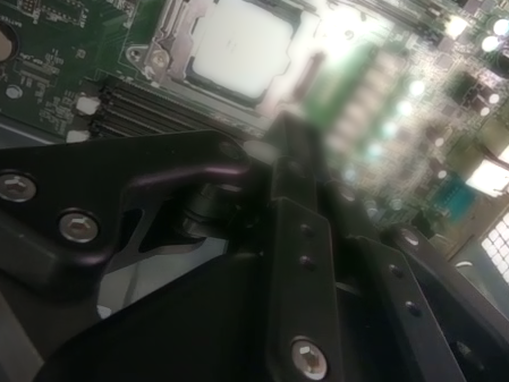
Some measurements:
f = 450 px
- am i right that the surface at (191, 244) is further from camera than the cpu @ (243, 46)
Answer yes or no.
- No.
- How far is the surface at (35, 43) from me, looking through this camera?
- 22.6 centimetres.
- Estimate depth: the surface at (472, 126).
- 25.5 centimetres.
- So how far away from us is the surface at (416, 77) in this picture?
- 23.6 centimetres.
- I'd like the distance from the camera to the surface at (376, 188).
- 27.8 centimetres.
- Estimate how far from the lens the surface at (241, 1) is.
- 20.8 centimetres.
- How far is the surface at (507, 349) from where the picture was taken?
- 9.0 centimetres.
